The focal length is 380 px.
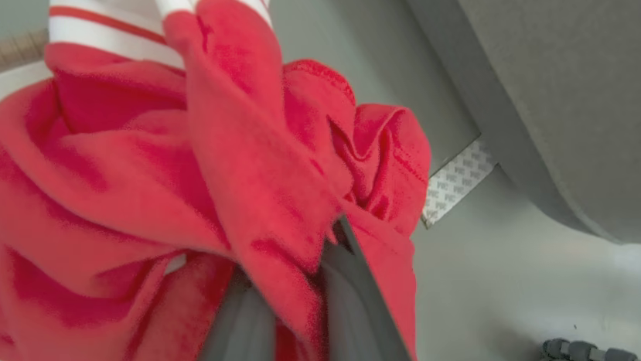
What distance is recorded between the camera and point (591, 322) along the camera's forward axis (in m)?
0.488

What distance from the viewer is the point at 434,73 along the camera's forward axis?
17.02 inches

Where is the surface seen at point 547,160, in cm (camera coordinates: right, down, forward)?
(19.3, -1.8, 33.2)

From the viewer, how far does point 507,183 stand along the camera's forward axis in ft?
1.515

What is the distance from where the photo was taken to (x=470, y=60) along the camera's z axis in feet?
1.129

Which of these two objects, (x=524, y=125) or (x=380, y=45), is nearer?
(x=524, y=125)

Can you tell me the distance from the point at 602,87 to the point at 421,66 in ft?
0.632

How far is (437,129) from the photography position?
0.426m

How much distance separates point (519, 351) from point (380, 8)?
1.355 ft

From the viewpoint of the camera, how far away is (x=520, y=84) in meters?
0.310

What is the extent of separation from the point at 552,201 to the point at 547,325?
0.604 ft

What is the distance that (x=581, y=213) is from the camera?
338 mm

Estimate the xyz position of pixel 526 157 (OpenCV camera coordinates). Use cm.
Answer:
(18.9, -2.2, 35.6)

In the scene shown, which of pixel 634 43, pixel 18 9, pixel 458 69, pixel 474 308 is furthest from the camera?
pixel 474 308

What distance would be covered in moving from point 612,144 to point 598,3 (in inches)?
4.02

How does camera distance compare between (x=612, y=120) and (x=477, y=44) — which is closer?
(x=612, y=120)

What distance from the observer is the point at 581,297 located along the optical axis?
0.487m

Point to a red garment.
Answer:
(144, 166)
